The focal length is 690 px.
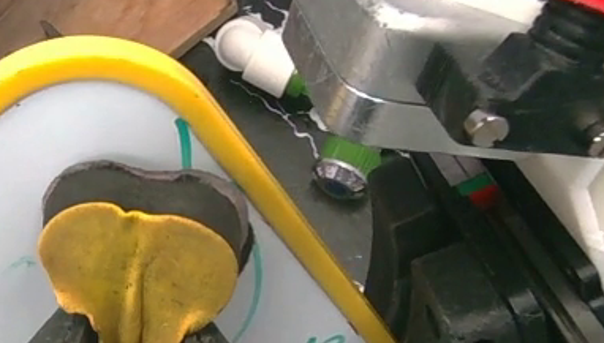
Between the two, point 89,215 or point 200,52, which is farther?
point 200,52

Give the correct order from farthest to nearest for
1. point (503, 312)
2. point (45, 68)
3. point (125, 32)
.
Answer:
point (125, 32)
point (503, 312)
point (45, 68)

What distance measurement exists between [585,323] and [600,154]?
0.039m

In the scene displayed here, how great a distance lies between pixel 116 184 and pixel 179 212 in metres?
0.012

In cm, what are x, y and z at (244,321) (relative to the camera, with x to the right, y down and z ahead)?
(-1.3, 3.4, 15.6)

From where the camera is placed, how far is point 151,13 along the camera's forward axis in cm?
50.0

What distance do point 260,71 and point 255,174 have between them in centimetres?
33.6

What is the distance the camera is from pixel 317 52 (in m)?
0.127

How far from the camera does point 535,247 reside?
0.493ft

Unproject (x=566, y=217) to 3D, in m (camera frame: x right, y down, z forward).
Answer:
(0.047, 0.009, 0.140)

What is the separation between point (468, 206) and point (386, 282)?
0.030 metres

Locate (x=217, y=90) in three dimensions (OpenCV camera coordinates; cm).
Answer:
(-6.1, -5.7, 49.2)

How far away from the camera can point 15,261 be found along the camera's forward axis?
130mm

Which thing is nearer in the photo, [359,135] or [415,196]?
[359,135]

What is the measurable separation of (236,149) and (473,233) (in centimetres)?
5.6

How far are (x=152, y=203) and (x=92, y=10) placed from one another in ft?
1.389

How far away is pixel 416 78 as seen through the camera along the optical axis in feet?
0.375

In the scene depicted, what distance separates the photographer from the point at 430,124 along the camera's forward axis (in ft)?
0.394

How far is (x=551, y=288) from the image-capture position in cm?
14.3

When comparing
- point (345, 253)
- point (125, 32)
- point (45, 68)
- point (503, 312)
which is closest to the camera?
point (45, 68)

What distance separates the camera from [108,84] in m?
0.112

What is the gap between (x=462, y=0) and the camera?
0.116 meters
